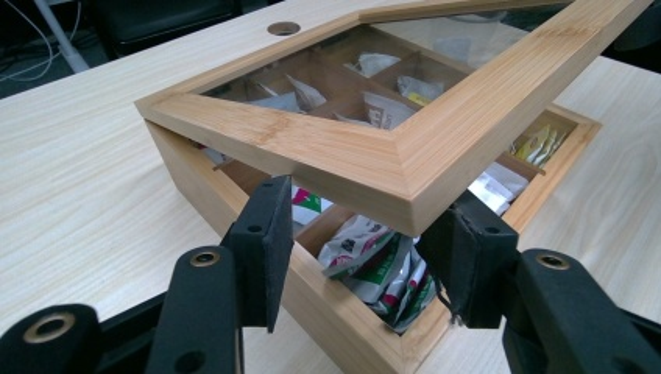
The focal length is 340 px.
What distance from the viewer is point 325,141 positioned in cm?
10.3

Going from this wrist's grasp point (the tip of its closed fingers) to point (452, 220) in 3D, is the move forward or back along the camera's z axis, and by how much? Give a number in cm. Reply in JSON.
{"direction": "back", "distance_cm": 3.2}

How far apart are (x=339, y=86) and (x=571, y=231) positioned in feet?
0.71

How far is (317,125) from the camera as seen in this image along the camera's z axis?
0.387ft

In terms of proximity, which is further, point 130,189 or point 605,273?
point 130,189

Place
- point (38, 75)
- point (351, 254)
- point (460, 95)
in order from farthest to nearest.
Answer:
point (38, 75)
point (351, 254)
point (460, 95)

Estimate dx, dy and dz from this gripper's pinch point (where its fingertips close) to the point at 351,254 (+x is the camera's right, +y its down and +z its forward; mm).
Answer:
(0, 25, 48)

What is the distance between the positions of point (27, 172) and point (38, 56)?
6.324 feet

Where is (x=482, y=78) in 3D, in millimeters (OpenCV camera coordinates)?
(52, -37, 115)

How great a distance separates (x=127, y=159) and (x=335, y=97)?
0.21 m

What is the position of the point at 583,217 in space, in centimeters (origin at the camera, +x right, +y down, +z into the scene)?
(20.6, 2.5, 27.3)

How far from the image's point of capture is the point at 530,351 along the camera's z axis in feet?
0.20

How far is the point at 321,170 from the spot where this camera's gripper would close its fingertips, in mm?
26

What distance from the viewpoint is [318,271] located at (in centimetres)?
15.8

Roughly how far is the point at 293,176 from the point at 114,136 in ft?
1.01

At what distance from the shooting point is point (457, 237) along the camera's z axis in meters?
0.08

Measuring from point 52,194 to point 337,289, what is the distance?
10.95 inches

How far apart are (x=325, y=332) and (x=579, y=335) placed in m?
0.15

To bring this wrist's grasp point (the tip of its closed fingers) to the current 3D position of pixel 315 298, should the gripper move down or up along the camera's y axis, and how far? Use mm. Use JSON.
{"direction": "down", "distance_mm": 44}

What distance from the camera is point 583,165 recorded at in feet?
1.03

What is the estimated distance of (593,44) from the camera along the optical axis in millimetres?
134

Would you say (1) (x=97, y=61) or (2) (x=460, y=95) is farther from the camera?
(1) (x=97, y=61)

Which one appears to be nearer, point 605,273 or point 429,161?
point 429,161

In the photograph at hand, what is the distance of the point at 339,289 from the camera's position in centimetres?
15.3

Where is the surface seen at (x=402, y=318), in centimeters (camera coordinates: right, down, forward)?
(3.3, 6.1, 15.6)

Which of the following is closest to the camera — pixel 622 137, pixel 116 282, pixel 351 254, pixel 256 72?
pixel 351 254

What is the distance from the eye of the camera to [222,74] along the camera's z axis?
25.9cm
